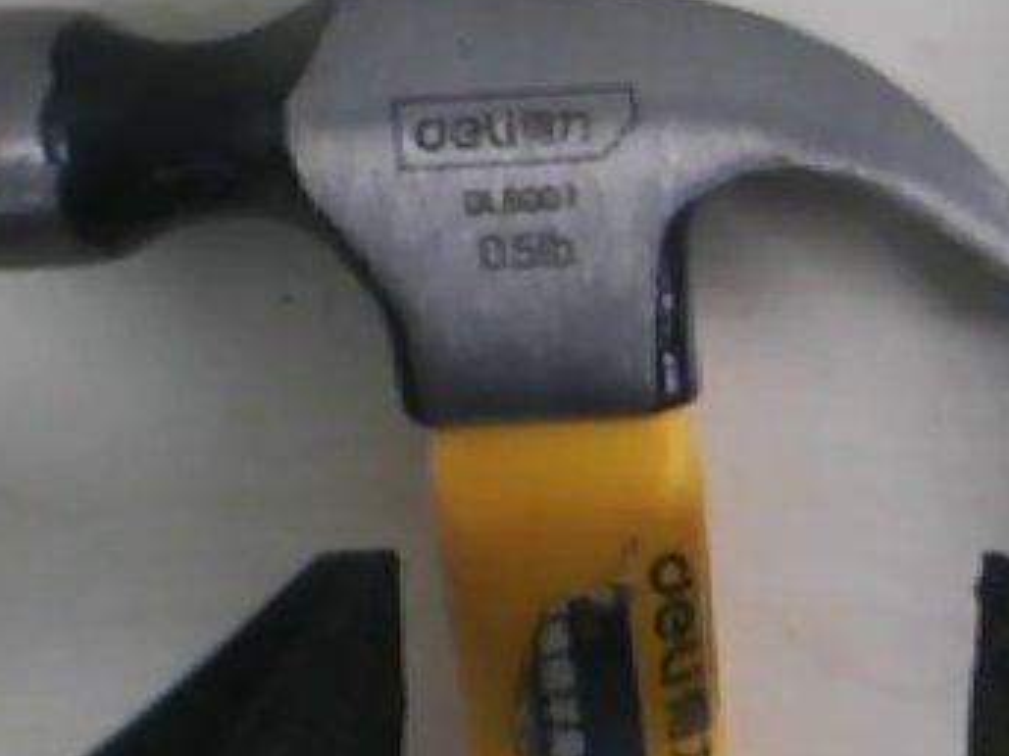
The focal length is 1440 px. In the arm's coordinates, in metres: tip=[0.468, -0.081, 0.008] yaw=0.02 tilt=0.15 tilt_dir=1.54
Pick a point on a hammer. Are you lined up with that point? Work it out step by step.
Hammer: pixel (516, 222)
Where the gripper would land: (702, 637)
Error right in the picture ≈ -0.014 m
Error up in the picture ≈ 0.036 m
Picture right, in the arm's axes = (cos(yaw), sin(yaw)) = (cos(0.02), sin(0.02)) = (1.000, 0.020)
Picture up, in the arm's axes = (-sin(yaw), cos(yaw)) = (-0.020, 1.000)
Move = error right × picture right + error up × picture up = -0.014 × (1.000, 0.020) + 0.036 × (-0.020, 1.000) = (-0.015, 0.036) m
Goal = tip + move = (0.468, -0.081) + (-0.015, 0.036) = (0.453, -0.045) m
Length of the move = √((-0.015)² + 0.036²) = 0.039 m
Lined up (within 0.02 m)? 0.039 ≥ 0.02, so no
